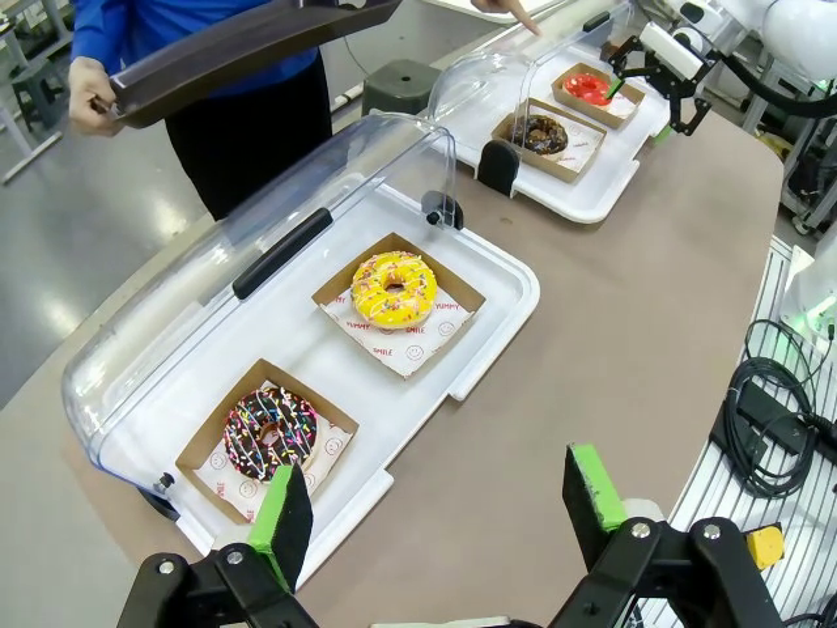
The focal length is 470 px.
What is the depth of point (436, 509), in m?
0.427
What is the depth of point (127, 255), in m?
1.671
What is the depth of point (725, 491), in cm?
55.9
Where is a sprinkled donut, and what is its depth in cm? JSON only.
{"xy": [271, 425], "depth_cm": 42.1}
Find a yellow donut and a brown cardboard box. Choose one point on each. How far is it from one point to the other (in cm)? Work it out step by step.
Yellow donut: at (402, 308), depth ≈ 49.1 cm
Brown cardboard box: at (547, 162), depth ≈ 62.6 cm
Difference across the image ≈ 28.9 cm
Depth difference = 62.6 - 49.1 = 13.5 cm
Total distance = √(difference across the image² + depth difference²) = √(28.9² + 13.5²) = 31.9 cm
